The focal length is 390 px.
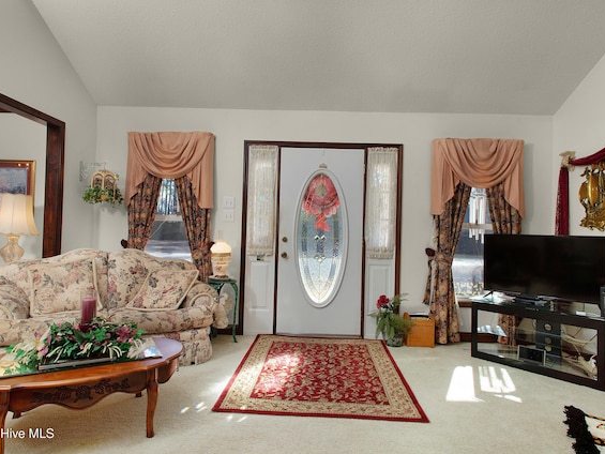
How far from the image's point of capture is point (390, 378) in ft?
10.7

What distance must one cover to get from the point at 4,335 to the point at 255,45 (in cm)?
320

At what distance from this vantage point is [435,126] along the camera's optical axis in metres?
4.53

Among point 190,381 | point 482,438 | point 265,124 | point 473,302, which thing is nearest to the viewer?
point 482,438

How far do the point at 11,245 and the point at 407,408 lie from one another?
3.92 metres

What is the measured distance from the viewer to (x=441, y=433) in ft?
7.76

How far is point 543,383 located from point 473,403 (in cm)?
88

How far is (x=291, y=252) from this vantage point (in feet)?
14.8

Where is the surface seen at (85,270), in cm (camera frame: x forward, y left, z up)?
(357, 198, -40)

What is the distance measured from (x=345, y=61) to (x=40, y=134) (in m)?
3.74

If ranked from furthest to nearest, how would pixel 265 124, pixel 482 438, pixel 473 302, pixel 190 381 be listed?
pixel 265 124 > pixel 473 302 > pixel 190 381 > pixel 482 438

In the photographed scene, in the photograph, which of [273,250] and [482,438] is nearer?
[482,438]

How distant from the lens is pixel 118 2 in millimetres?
3414

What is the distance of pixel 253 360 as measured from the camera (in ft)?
11.8

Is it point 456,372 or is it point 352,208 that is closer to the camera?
point 456,372

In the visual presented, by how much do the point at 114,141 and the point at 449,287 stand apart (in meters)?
4.18

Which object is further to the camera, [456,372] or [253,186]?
[253,186]

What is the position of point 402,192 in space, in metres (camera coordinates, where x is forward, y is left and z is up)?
(4.51, -1.15, 0.40)

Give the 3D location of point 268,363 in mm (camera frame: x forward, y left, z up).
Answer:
(3505, 306, -1222)

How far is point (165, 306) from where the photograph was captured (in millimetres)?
3517

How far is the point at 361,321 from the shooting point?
448cm

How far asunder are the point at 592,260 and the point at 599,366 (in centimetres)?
88

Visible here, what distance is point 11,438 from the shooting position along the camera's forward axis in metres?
2.20
